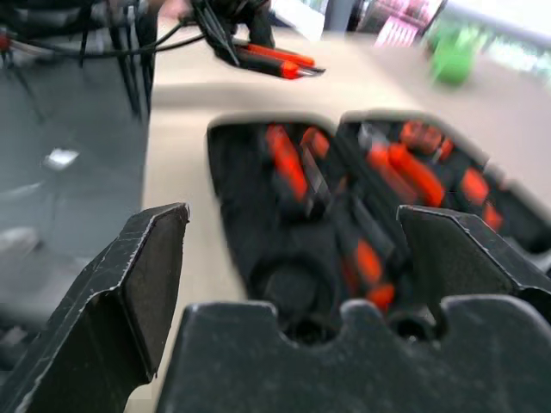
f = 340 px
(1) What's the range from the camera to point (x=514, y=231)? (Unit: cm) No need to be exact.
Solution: 29 cm.
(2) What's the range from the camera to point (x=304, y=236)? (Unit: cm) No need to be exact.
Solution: 27 cm.
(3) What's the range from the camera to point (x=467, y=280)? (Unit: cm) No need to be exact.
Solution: 7 cm.
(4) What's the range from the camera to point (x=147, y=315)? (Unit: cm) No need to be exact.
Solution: 7 cm.
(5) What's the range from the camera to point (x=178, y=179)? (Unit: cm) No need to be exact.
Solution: 33 cm.
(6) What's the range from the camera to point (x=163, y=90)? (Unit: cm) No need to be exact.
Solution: 44 cm.
